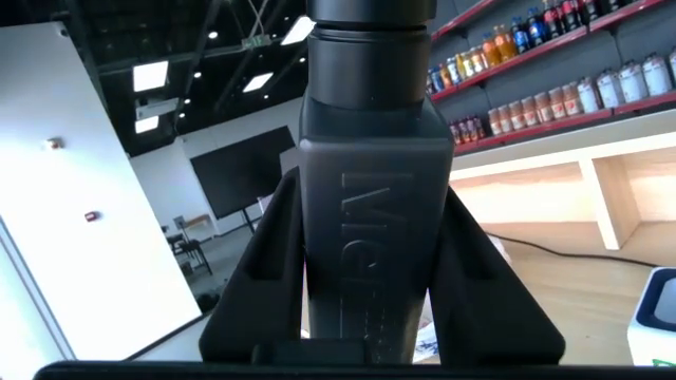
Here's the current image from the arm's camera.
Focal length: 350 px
The spot at x=635, y=105 is how far from the camera, in centimetres? Tell me briefly.

From the lens, the spot at x=635, y=105 is about 166.2 cm away.

is the spot at x=559, y=57 nearer to camera compared to the spot at x=349, y=106

No

depth of the spot at x=394, y=267
(in centimetres) Tell me briefly.

The distance from the camera to the spot at x=394, y=267 is 9.0 cm.

